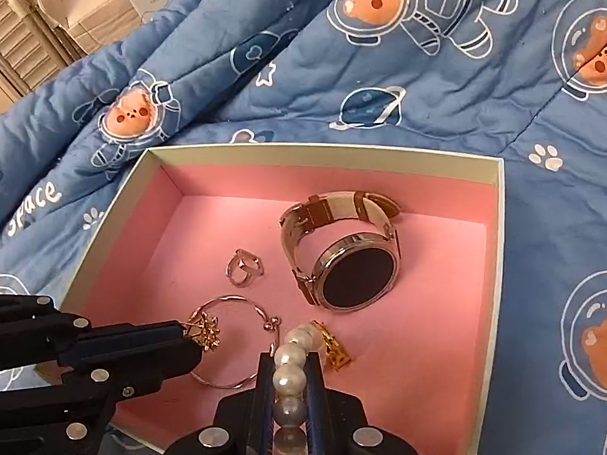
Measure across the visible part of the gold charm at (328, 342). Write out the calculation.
Actual span ≈ 2.6 cm
Endpoints: (313, 320), (344, 366)
Span in the image = sqrt((344 - 313)^2 + (366 - 320)^2) = 55 px
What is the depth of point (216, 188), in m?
0.232
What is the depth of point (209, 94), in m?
0.253
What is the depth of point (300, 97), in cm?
24.8
